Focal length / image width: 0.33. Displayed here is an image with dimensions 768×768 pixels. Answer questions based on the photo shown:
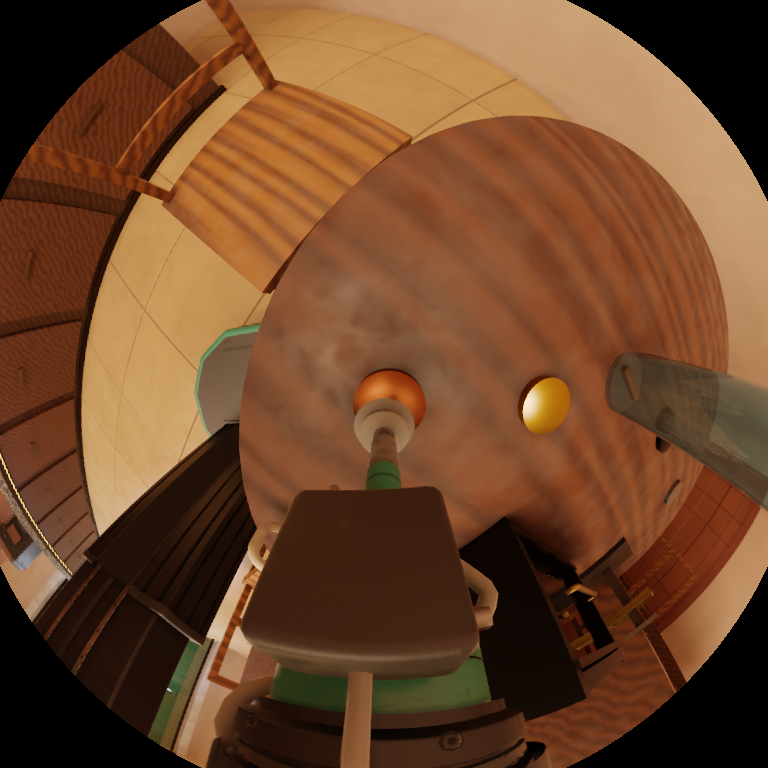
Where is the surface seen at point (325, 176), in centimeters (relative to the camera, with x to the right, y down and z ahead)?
(-11.1, -39.5, 36.7)

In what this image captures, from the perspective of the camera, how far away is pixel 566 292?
176 millimetres

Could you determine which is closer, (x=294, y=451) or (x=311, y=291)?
(x=311, y=291)

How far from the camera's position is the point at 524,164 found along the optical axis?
0.147 metres

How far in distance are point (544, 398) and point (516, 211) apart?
0.161 m

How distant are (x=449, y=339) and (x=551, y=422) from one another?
119mm

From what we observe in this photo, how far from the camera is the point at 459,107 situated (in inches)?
25.16

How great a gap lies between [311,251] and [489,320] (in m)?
0.150

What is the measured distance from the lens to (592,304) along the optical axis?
0.177 m

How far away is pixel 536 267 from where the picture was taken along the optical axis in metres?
0.173

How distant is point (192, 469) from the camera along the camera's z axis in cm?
48.8

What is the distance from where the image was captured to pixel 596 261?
166 millimetres

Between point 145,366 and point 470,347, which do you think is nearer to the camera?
point 470,347

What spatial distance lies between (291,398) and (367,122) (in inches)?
22.09

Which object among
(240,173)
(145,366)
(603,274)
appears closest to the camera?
(603,274)

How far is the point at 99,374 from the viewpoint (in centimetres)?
99.4

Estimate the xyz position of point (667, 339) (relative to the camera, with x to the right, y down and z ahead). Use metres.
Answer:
(0.363, -0.057, 0.178)

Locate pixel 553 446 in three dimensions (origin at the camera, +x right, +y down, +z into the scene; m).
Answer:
(0.169, 0.062, 0.212)

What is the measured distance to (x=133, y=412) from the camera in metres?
1.059

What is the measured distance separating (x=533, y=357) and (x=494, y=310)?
0.177 feet

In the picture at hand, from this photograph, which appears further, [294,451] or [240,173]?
[240,173]

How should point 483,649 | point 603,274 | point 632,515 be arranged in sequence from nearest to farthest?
point 483,649
point 603,274
point 632,515

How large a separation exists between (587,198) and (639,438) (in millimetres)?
294
